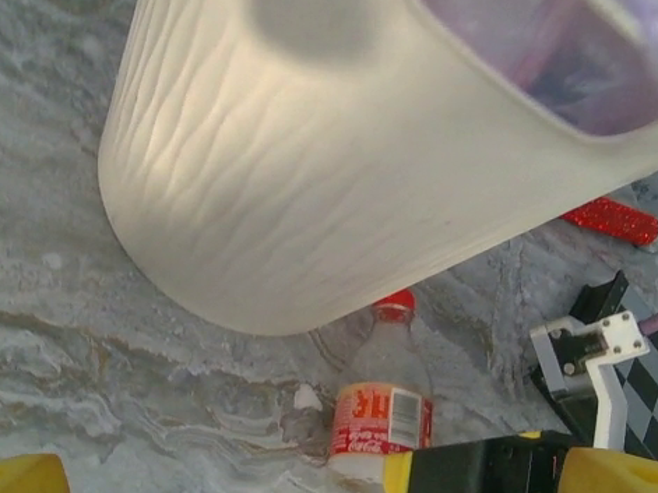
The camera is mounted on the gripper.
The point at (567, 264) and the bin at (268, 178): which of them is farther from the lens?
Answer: The point at (567, 264) is the more distant one.
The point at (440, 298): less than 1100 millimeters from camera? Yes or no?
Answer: yes
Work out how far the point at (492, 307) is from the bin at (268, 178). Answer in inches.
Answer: Approximately 13.7 inches.
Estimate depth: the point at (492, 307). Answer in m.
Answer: The point at (492, 307) sits about 0.511 meters away.
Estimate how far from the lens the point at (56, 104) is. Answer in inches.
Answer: I'd say 13.9 inches.
